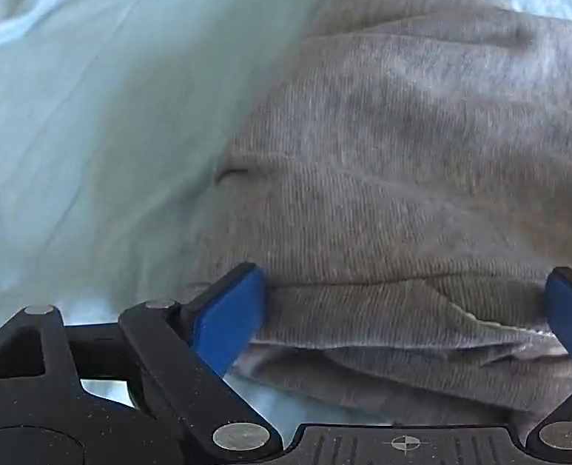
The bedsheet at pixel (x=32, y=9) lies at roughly 25.7cm from the camera.
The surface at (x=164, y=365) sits 8.5cm from the camera.
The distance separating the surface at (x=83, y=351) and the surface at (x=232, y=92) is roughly 18.4cm.
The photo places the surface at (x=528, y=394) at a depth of 16.4cm.
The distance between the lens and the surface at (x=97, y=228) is 20.7cm.
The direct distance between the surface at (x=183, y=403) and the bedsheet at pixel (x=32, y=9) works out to 25.6cm.
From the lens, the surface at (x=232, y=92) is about 25.8cm away.
